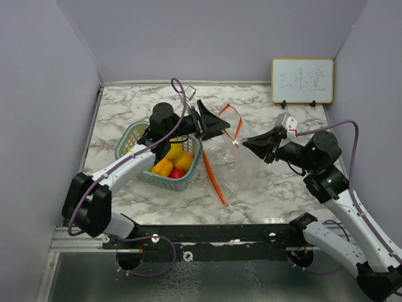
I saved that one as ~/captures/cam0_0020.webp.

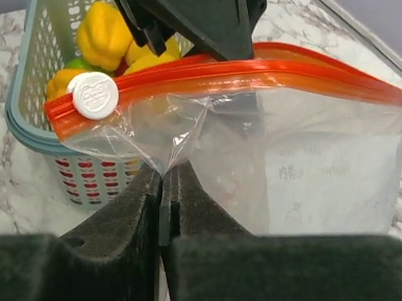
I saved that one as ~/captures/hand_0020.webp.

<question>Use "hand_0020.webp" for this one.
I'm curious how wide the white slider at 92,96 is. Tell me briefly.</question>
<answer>Close to 0.6 in.</answer>
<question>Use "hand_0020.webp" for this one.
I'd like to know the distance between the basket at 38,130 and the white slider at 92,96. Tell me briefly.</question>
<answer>9.3 in</answer>
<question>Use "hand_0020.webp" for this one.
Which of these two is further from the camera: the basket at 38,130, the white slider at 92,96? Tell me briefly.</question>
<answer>Farther: the basket</answer>
